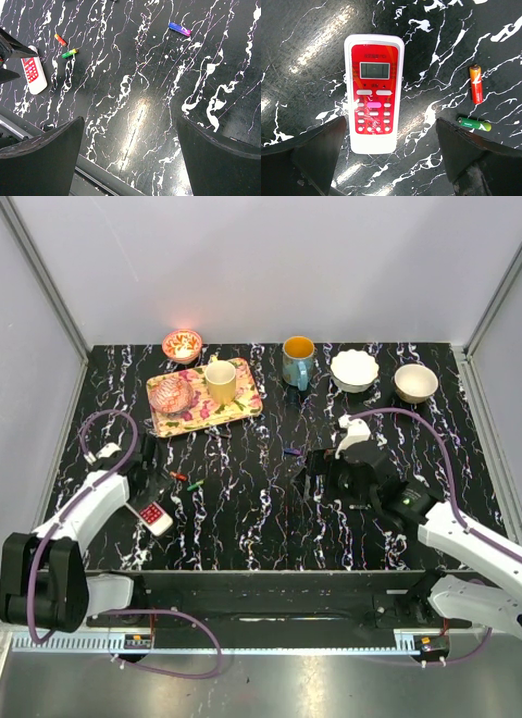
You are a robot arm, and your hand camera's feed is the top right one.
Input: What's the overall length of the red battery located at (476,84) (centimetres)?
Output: 4.5 centimetres
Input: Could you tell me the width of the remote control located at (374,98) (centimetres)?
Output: 5.3 centimetres
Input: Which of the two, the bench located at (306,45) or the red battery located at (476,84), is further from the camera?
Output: the red battery
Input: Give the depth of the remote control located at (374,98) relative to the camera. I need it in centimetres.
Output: 15.9 centimetres
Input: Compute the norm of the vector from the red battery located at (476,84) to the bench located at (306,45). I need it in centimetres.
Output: 17.7 centimetres
